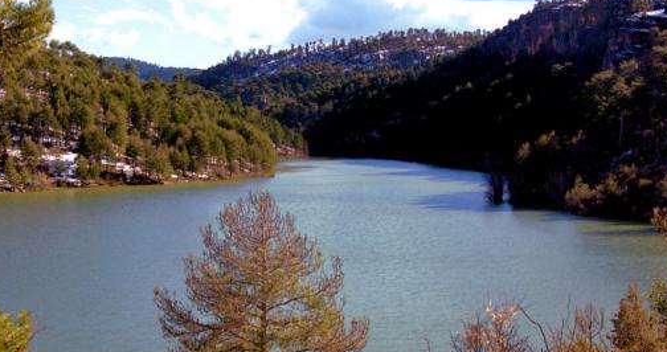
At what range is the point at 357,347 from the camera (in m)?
16.0

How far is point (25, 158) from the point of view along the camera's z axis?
75.8 metres

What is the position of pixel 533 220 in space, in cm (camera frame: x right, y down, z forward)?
(1347, 297, 4947)

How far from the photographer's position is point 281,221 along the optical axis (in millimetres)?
16846

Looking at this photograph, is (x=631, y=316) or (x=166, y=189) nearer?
(x=631, y=316)

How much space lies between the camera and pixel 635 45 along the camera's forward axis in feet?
256

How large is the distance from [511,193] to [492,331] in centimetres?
5522

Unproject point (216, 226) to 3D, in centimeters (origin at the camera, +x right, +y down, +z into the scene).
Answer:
(-714, 310, 4450)

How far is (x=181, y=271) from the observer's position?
102 feet

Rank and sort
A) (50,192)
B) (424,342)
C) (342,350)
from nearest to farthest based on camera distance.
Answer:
(342,350) < (424,342) < (50,192)

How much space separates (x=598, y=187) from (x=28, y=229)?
3850cm

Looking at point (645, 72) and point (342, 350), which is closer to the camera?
point (342, 350)

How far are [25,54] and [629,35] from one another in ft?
270

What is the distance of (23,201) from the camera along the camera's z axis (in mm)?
62946

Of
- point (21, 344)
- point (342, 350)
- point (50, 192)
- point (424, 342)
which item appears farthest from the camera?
point (50, 192)

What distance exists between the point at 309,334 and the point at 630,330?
678 cm

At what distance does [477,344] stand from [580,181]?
51.6 metres

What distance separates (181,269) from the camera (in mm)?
31792

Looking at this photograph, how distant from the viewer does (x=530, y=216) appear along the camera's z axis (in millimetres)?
51695

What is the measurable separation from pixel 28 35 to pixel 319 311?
1061 cm

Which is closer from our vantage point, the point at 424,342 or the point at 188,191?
the point at 424,342

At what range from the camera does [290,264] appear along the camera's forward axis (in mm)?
16070

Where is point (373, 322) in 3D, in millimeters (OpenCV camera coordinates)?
(1267, 4600, 23130)
